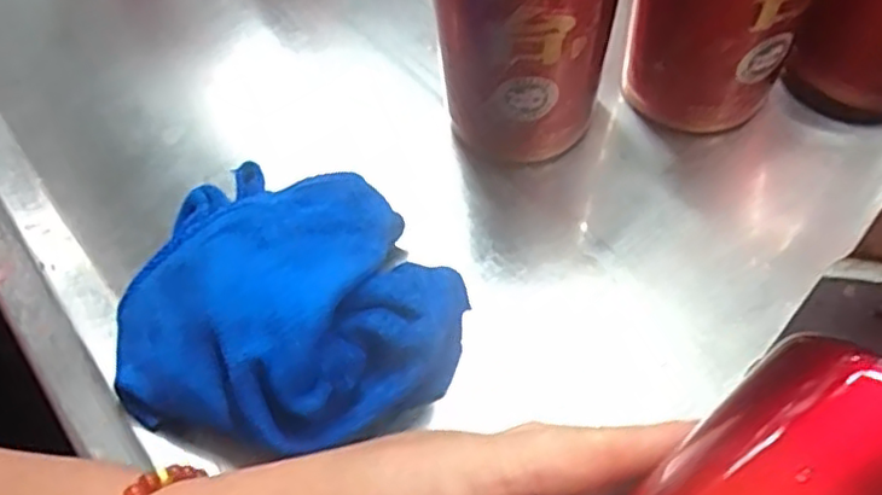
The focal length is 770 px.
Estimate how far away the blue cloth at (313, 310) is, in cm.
31.7
